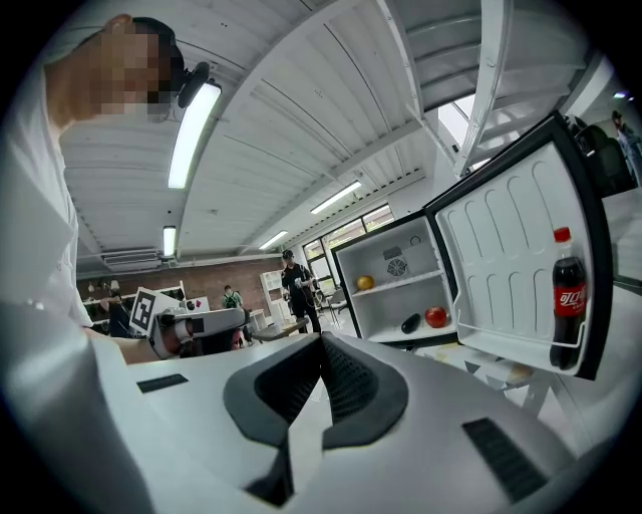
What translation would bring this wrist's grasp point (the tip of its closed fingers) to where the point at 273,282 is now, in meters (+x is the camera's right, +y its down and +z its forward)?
(-1.528, 0.776, 4.592)

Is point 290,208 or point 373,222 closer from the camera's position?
point 290,208

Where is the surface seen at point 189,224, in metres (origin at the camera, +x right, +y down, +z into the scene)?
(-2.649, -0.650, 2.442)

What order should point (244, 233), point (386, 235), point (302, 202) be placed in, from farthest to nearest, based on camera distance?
point (244, 233) > point (302, 202) > point (386, 235)

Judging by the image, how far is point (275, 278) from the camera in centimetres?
475.5

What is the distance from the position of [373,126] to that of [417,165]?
6.417 feet

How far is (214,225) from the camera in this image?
2.890 metres

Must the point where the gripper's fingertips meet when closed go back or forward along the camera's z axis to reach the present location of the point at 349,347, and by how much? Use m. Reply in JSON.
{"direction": "back", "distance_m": 0.026}

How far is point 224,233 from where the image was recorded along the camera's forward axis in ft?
11.061

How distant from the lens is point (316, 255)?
4.561 meters

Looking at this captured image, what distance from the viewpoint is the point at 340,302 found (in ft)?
10.924

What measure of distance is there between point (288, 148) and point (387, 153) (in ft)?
5.968

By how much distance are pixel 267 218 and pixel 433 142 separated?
148.23 inches

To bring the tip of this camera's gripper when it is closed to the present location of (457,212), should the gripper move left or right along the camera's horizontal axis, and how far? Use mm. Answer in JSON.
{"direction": "right", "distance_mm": 350}

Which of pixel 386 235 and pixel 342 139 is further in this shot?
pixel 342 139

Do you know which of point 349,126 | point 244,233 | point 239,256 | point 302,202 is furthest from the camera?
point 239,256

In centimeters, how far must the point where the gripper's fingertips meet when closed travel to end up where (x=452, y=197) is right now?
43.1

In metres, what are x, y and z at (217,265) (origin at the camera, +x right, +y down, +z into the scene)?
(-3.172, 0.268, 4.095)

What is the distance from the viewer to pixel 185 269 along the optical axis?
3.377m

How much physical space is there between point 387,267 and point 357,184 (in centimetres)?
226.0

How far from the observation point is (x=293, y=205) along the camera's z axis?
309.4 centimetres

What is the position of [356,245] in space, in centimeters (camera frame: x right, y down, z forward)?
(14.1, -4.5, 59.4)

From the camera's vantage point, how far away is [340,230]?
4333 mm

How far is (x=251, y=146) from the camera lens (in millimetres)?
1530

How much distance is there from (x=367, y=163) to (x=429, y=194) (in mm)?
1835

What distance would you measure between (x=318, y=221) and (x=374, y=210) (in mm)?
1684

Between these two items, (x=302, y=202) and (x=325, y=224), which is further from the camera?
(x=325, y=224)
